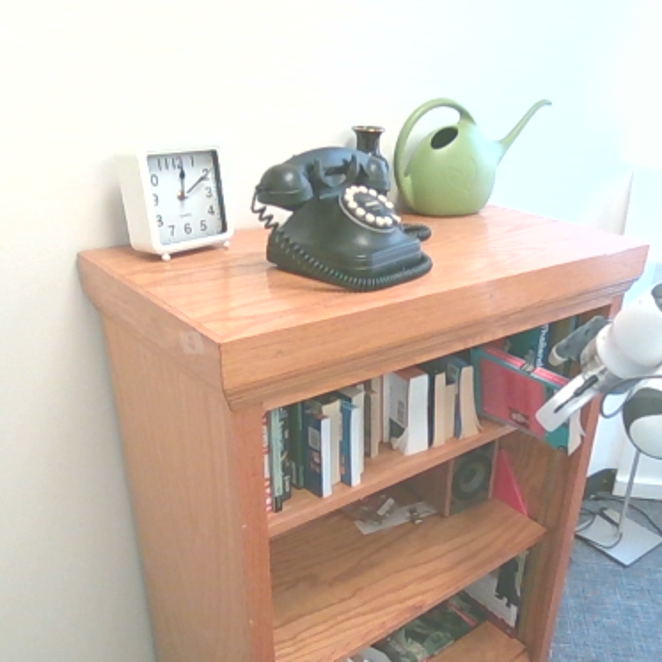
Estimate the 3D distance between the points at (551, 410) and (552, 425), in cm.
2.4
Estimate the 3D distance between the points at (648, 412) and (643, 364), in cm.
9.3
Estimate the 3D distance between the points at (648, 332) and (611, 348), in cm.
7.0
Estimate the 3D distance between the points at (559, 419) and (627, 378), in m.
0.106
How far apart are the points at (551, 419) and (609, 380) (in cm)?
9.8
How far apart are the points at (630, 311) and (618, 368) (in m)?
0.086
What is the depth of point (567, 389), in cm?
96.8
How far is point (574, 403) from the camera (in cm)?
96.3
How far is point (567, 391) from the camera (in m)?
0.967
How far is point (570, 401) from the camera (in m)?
0.963
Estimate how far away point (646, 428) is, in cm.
83.7
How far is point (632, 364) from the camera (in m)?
0.906
